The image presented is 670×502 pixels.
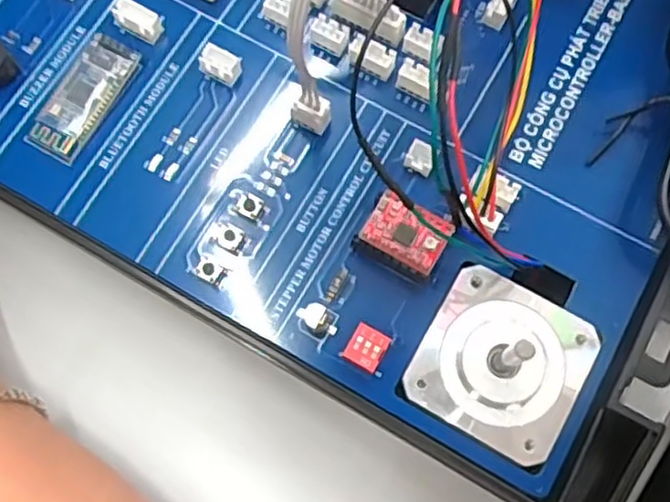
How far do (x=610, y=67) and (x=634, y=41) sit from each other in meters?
0.012

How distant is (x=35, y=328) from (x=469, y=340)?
13.8 centimetres

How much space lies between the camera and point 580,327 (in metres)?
0.188

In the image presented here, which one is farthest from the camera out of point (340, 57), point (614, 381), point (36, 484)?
point (340, 57)

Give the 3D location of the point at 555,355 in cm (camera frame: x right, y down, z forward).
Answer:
(5.8, 2.8, 18.5)

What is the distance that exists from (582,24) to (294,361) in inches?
5.28

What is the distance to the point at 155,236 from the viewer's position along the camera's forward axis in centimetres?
19.5

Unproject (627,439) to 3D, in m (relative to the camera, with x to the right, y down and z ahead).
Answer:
(0.075, 0.048, 0.179)

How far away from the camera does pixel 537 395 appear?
0.182 metres

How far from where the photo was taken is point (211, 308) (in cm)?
19.0

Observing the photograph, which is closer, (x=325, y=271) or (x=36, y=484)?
(x=36, y=484)

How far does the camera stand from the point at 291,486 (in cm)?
21.1

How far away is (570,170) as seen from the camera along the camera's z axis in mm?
201

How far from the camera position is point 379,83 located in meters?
0.208

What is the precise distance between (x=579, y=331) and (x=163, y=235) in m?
0.116

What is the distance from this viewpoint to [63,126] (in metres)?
0.198

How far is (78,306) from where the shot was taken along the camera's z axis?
227mm

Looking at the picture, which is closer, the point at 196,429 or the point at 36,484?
the point at 36,484

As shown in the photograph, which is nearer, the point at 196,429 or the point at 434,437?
the point at 434,437

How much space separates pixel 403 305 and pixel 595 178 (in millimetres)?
67

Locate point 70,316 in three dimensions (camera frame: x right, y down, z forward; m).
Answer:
(-0.085, 0.021, 0.227)

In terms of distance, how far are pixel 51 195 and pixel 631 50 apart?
17.6cm

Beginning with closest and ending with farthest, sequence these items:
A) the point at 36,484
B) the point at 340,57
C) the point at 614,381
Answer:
1. the point at 36,484
2. the point at 614,381
3. the point at 340,57
